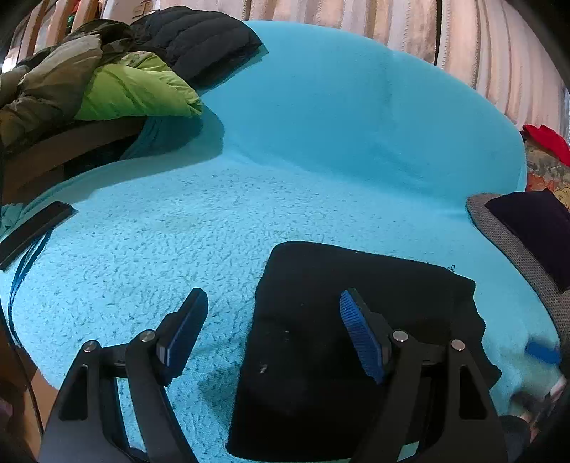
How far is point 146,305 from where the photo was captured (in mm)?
148

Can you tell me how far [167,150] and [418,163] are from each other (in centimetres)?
74.2

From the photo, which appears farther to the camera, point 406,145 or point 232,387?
point 406,145

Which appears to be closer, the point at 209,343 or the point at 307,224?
the point at 209,343

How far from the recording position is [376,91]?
18.31 inches

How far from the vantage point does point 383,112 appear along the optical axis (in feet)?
1.588

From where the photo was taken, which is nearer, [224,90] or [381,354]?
[381,354]

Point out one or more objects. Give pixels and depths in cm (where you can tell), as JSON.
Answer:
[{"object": "turquoise fleece blanket", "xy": [321, 142], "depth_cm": 54.0}, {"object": "flat black bar", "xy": [32, 232]}, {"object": "dark cloth", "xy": [527, 228]}, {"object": "black pants", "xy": [321, 342]}]

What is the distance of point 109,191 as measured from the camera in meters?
0.302

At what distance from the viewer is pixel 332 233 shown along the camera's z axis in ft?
0.974

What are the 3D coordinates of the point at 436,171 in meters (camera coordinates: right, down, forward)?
(0.493, -0.187, 0.518)

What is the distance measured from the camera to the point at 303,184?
0.459 meters

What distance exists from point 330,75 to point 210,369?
25.52 inches

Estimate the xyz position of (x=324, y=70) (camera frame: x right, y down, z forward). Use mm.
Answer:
(132, -440, 463)

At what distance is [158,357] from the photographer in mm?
62

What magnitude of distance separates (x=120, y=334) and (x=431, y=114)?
795 mm

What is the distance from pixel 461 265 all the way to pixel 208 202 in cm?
44.5

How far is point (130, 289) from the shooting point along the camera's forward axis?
0.511 ft
